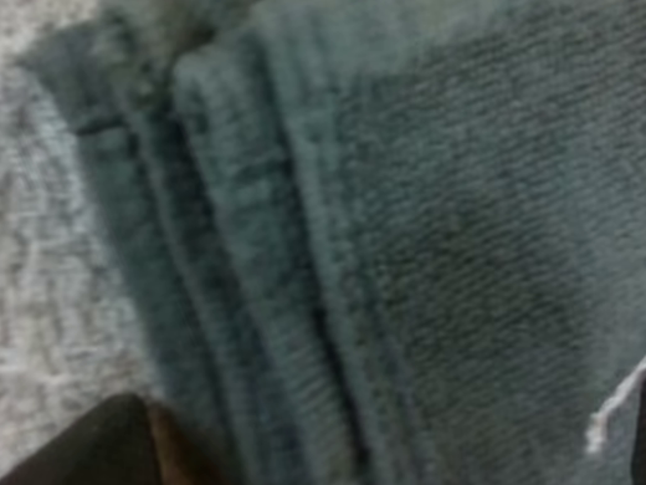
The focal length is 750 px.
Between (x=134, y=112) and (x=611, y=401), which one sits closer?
(x=134, y=112)

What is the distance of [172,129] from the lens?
9.3cm

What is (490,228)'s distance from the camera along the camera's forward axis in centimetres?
10.8

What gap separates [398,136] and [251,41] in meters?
0.02

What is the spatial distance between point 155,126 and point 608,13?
71mm

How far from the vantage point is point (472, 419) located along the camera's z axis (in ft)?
0.38

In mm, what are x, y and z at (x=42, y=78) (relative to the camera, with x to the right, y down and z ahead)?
(-35, -20, 97)

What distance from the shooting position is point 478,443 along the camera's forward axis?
116 mm

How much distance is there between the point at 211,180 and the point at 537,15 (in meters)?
0.05

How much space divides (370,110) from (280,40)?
0.01m

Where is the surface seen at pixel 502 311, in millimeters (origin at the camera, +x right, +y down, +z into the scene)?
(27, 10, 111)

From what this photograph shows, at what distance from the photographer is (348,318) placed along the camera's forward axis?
103mm

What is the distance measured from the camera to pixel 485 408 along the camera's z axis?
0.376 feet

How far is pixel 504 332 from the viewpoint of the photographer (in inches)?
4.44

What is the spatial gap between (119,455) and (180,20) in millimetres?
51

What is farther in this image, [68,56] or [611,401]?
[611,401]

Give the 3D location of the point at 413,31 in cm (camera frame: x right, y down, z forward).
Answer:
(1.2, -2.7, 9.8)

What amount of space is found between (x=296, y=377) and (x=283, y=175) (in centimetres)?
2.7

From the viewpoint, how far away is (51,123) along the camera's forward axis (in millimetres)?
96

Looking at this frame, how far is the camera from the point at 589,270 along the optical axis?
0.12 metres
